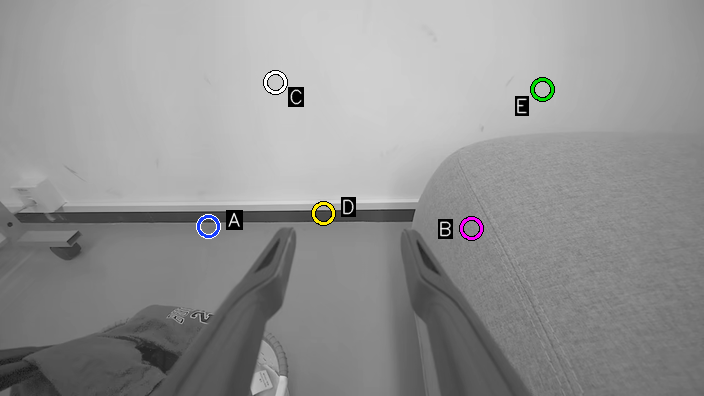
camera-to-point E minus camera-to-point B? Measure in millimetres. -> 250
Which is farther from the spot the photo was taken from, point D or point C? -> point D
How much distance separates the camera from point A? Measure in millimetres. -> 762
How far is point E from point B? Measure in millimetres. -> 441
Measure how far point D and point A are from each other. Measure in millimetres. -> 335
